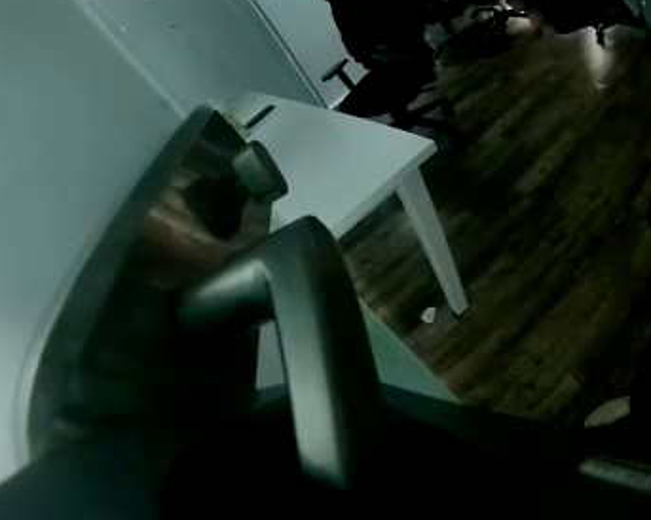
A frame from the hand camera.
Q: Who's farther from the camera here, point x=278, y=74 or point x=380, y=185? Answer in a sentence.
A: Point x=278, y=74 sits farther back.
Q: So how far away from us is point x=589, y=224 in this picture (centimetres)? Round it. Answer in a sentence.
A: I'd say 86 cm.
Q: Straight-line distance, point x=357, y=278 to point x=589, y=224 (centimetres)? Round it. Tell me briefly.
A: ~100 cm
